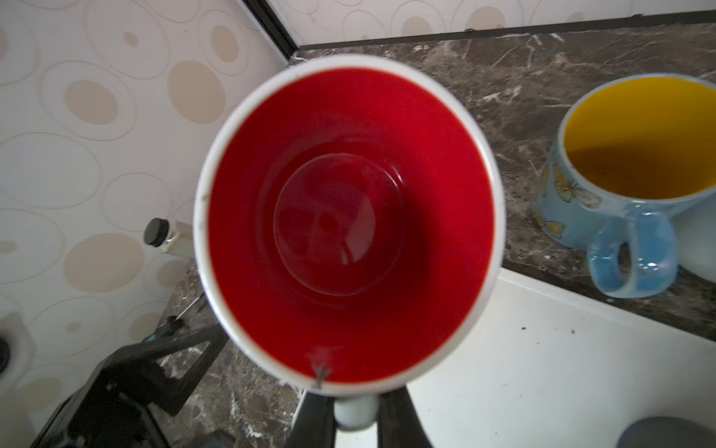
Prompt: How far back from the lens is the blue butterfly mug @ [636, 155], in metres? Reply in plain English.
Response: Approximately 0.213 meters.

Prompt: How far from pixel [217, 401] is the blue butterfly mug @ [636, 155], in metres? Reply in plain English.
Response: Straight line: 0.560 meters.

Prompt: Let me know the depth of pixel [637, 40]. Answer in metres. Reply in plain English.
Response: Roughly 0.274 meters from the viewpoint.

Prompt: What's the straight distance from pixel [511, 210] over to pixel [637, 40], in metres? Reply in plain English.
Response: I get 0.222 meters.

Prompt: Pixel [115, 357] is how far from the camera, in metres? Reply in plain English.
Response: Maybe 0.187 meters.

